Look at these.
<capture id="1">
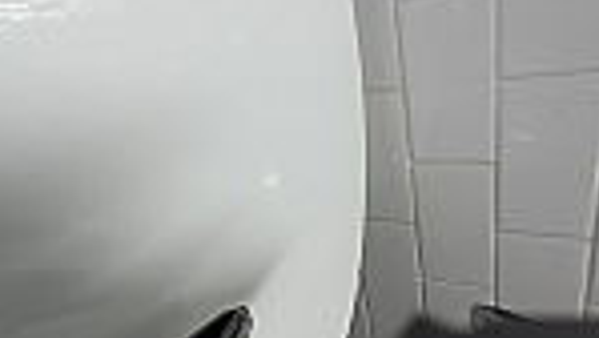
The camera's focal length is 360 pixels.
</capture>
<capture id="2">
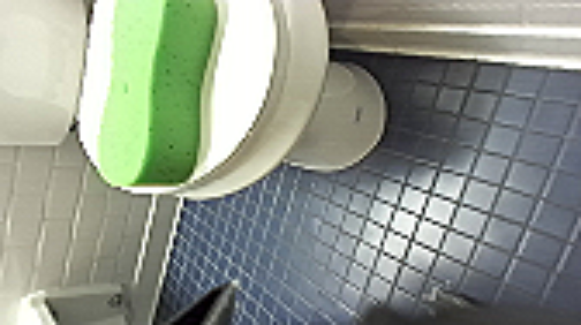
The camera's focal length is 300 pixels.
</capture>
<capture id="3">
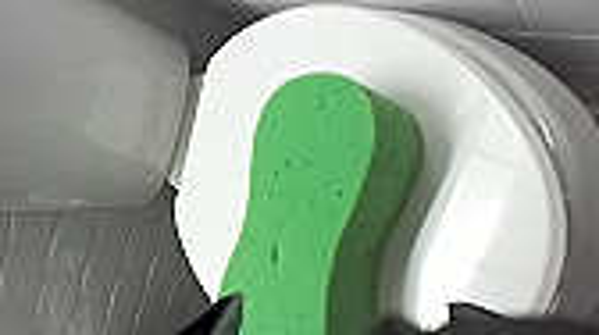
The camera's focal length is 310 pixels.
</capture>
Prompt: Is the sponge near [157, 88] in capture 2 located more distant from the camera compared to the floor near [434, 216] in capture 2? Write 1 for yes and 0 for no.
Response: 0

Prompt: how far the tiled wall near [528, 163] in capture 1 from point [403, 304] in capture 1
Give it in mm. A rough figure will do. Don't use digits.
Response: Two hundred thirty-five millimetres

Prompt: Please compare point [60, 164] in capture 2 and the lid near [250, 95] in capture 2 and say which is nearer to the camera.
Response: The lid near [250, 95] in capture 2

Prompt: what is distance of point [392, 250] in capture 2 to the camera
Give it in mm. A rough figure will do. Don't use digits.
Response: Six hundred forty millimetres

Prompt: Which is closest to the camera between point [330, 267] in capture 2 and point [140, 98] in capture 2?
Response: Point [140, 98] in capture 2

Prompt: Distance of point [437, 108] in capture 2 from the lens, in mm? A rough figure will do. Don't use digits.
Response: Six hundred millimetres

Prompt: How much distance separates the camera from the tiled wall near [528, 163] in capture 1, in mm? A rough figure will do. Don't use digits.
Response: Three hundred ten millimetres

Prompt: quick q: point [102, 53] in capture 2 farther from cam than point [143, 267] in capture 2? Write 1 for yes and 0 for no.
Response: 0

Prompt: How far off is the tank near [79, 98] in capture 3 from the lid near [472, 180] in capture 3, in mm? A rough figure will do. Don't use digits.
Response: Five hundred thirty-two millimetres

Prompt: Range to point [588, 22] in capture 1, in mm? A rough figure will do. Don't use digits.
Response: Two hundred fifty-four millimetres

